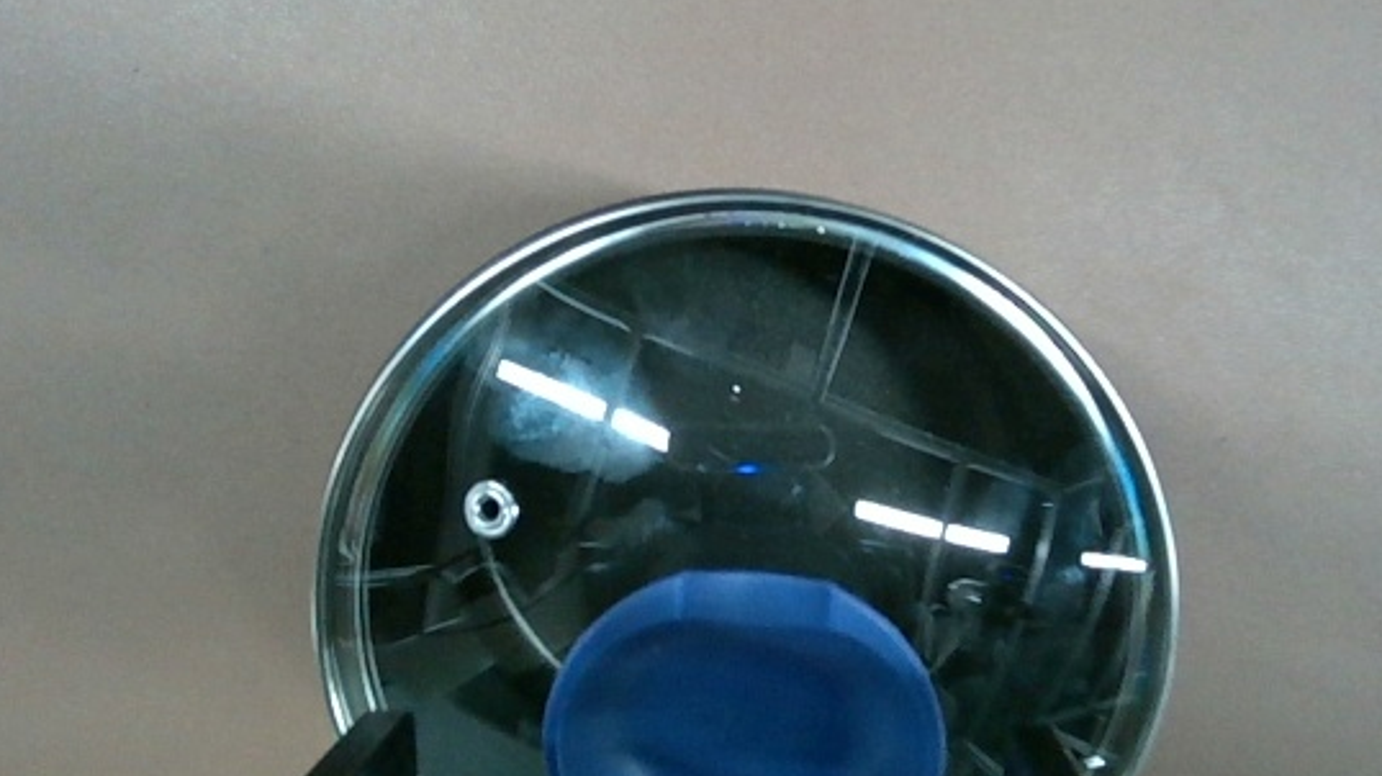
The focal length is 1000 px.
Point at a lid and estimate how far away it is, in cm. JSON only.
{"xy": [751, 402], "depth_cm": 20.5}
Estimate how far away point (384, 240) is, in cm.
26.5
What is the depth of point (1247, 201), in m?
0.263
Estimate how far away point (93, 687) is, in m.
0.287
